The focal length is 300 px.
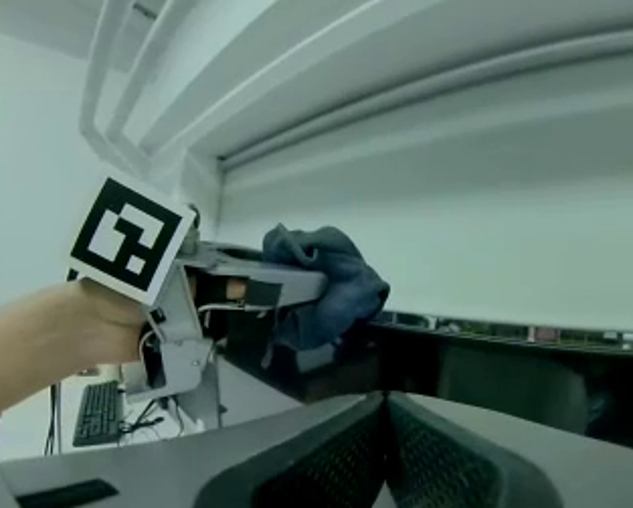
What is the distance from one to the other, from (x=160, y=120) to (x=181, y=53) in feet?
1.276

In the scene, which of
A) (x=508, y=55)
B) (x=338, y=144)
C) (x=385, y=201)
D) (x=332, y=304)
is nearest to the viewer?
(x=332, y=304)

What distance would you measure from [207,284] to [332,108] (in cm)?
91.1

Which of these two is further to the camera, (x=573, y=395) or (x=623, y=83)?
(x=623, y=83)

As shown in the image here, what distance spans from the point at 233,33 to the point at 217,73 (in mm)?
244

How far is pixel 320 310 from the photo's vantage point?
26.8 centimetres

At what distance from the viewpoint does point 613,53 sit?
0.372 meters

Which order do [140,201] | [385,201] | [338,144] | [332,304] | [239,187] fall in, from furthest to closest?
1. [239,187]
2. [338,144]
3. [385,201]
4. [332,304]
5. [140,201]

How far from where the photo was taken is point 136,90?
1.341 meters

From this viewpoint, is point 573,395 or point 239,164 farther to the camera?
point 239,164

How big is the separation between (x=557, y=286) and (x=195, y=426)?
1.024 meters

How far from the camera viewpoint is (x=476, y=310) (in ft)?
1.906

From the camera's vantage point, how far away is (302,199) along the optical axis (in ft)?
3.522

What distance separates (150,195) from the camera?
0.603 ft

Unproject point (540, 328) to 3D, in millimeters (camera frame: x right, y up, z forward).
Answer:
(423, -150, 476)

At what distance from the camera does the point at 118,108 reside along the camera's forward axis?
1.527 m

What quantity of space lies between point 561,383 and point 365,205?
0.749 m

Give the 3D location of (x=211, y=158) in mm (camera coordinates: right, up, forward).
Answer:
(-548, 479, 1546)

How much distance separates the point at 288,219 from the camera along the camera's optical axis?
112.1 cm

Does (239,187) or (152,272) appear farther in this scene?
(239,187)

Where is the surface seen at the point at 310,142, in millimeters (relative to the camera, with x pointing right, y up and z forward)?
(-31, 401, 1082)

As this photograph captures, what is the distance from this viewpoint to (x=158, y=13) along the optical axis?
2114 mm

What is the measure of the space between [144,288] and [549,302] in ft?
2.024
